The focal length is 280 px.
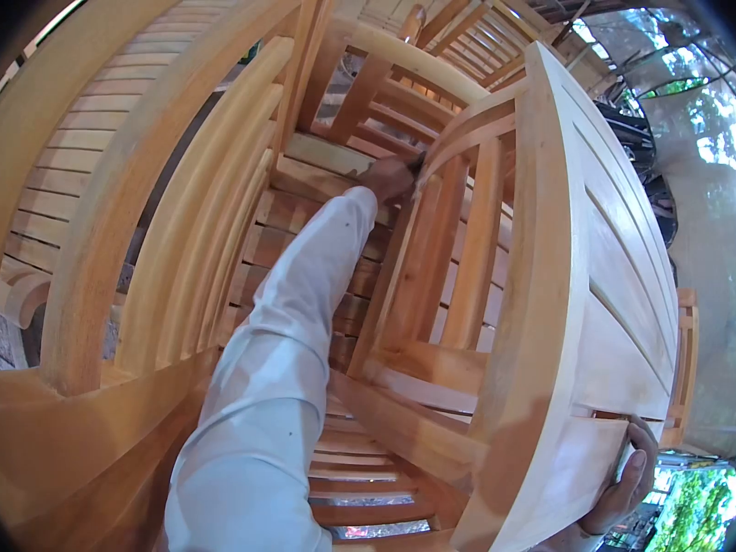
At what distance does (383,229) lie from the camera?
618mm

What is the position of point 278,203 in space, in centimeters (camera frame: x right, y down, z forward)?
(-17.8, -14.6, 53.3)

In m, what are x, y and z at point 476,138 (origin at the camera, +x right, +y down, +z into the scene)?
(0.145, -0.188, 0.331)

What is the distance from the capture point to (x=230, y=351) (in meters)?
0.238

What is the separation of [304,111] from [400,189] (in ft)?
0.890

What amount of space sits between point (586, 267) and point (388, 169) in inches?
15.04

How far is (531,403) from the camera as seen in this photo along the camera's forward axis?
0.121m

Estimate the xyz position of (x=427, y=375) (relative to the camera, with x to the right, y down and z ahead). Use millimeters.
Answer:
(55, 91, 246)

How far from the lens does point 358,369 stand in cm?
40.9

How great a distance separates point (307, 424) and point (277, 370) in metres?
0.050

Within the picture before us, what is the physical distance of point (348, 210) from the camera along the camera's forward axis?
367mm

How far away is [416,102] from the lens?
0.481 meters

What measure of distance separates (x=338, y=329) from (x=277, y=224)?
24.0cm

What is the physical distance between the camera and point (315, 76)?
16.92 inches

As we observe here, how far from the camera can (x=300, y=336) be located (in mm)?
240

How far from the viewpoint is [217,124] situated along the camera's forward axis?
160 millimetres

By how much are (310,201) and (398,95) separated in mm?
281

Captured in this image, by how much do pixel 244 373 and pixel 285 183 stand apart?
0.427 metres
